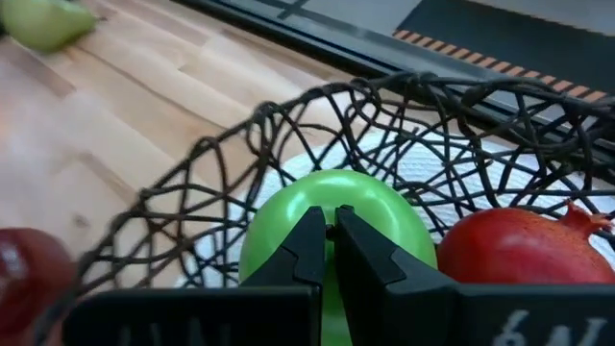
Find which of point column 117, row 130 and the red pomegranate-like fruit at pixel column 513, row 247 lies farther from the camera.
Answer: point column 117, row 130
